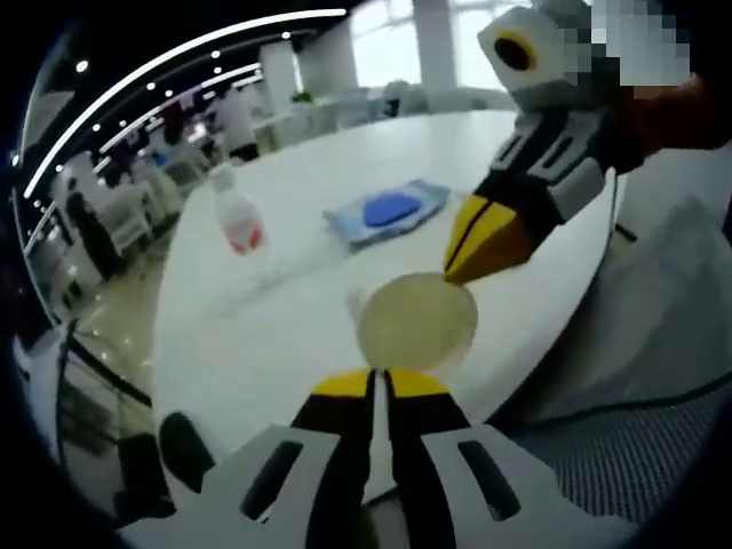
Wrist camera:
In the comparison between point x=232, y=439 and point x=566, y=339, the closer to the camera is point x=232, y=439.
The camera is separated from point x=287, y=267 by 35.8 centimetres.
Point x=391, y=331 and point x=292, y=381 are 16.7 centimetres apart.
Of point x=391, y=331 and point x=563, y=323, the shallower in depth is point x=391, y=331.
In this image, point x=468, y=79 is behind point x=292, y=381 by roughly 186.1 centimetres.
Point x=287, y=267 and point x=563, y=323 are 39.4 centimetres apart.
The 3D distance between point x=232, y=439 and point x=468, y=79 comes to 334.4 centimetres.
